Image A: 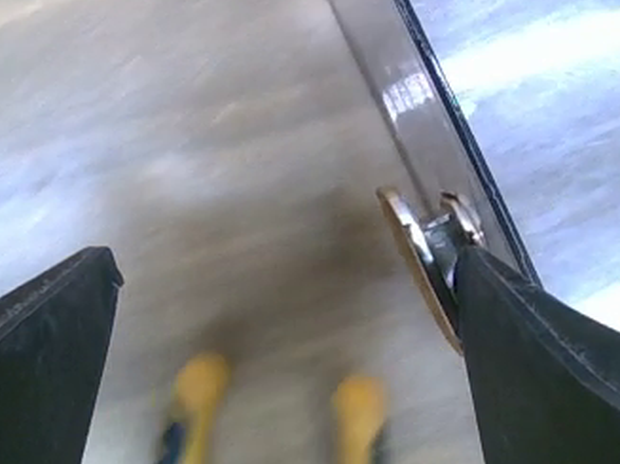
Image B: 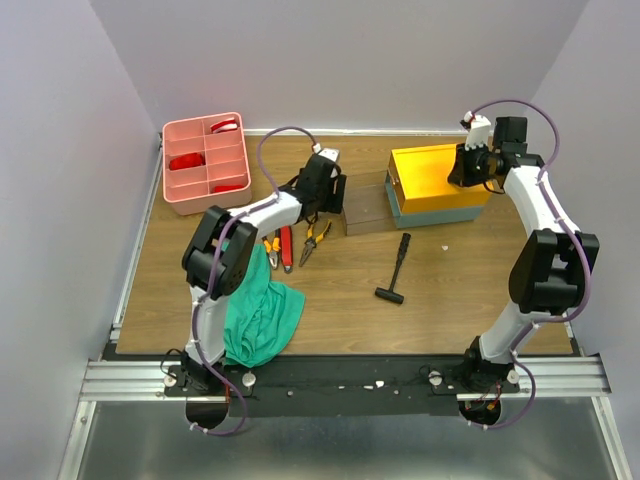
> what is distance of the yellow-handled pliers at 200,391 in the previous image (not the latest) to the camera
roughly 179mm
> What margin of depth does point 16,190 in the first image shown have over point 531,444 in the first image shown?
roughly 85mm
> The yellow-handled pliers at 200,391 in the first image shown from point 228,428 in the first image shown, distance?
roughly 23mm
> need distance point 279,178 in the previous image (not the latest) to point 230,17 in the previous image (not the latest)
roughly 43mm
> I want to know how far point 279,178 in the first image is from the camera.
roughly 191mm
